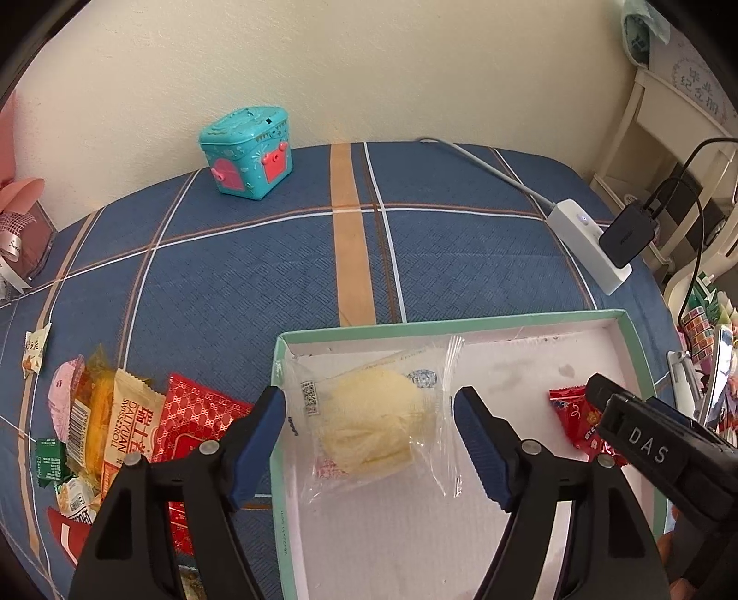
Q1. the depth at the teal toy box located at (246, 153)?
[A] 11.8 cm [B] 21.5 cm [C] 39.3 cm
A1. B

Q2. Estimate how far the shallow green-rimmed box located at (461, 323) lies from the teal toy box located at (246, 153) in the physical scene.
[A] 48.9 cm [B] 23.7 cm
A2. B

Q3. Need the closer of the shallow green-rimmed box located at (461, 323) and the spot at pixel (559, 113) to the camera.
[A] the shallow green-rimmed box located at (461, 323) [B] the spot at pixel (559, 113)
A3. A

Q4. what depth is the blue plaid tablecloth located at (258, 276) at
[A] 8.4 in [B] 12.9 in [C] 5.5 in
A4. A

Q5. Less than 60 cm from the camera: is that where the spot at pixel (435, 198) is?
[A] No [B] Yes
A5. B

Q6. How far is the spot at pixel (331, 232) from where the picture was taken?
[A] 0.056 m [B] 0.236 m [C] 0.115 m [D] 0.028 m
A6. B

